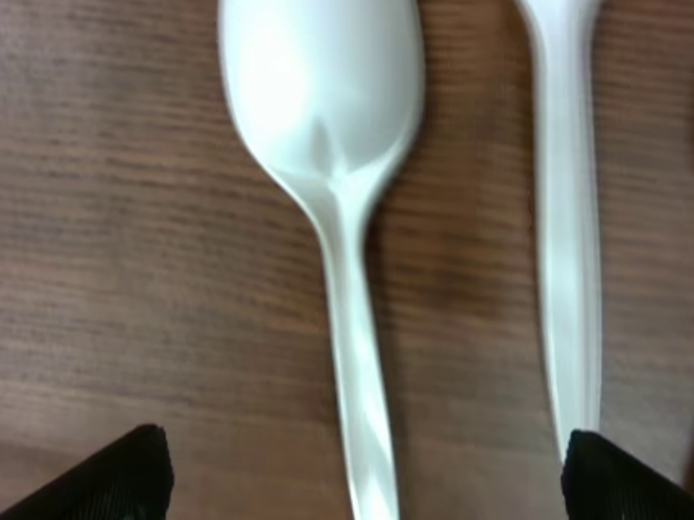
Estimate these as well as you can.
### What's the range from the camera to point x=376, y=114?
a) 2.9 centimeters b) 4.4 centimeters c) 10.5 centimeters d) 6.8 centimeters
c

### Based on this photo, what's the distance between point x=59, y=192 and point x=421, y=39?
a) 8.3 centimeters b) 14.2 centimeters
a

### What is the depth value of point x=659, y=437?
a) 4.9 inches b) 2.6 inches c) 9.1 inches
a

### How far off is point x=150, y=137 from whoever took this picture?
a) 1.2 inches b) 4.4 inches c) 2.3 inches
b

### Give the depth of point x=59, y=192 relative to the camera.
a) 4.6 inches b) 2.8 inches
a

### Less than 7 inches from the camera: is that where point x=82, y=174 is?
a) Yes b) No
a

